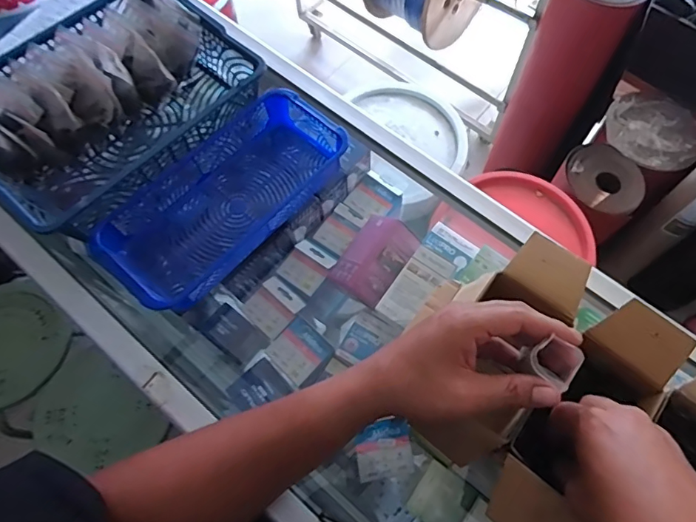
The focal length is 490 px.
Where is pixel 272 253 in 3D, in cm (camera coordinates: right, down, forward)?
(-8.6, -1.0, 57.7)

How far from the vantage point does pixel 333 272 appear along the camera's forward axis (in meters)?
0.646

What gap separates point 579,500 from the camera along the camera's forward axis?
0.327 m

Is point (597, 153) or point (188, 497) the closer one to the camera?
point (188, 497)

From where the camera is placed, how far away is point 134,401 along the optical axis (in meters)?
1.169

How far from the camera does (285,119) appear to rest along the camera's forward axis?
23.12 inches

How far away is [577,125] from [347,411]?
130.5 cm

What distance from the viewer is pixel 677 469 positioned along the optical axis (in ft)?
0.974

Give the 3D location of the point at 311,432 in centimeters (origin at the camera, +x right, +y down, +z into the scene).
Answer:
(-2.5, 12.6, 37.7)

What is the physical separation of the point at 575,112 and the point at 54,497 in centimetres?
141.9

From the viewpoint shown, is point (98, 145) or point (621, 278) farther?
point (621, 278)

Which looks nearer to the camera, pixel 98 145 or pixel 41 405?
pixel 98 145

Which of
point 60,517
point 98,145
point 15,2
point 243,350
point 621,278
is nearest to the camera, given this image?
point 60,517

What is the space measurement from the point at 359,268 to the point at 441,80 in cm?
169.4

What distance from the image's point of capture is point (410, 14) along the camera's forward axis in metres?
1.317

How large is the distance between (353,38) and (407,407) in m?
2.030

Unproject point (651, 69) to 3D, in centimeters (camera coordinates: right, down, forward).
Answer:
(101.1, -63.6, 150.5)

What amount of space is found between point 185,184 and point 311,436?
1.062ft

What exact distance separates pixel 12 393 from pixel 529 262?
122.8cm

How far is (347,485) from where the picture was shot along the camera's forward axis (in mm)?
905

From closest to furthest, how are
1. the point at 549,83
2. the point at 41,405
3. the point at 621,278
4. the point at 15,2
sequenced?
the point at 15,2, the point at 41,405, the point at 549,83, the point at 621,278

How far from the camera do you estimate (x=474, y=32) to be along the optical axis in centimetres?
179.8

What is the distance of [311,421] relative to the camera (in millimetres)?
378
